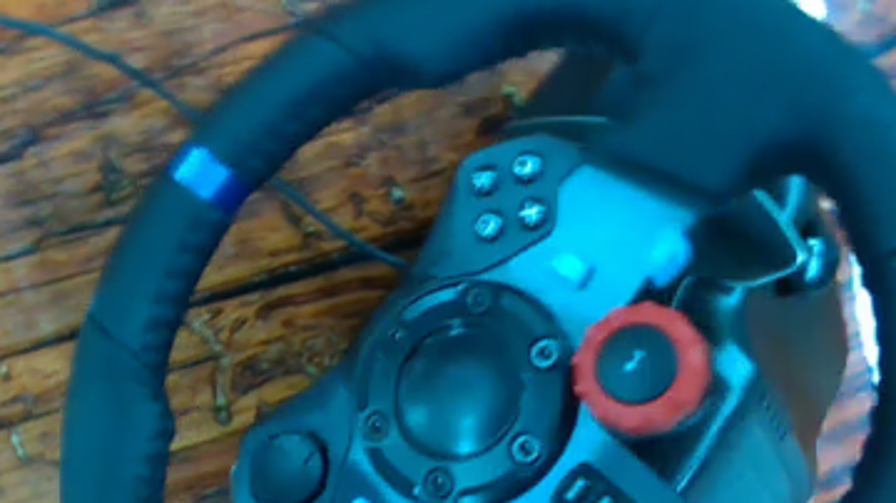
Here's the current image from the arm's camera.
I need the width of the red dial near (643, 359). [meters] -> about 0.035 m
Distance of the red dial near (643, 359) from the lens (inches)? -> about 11.8 in
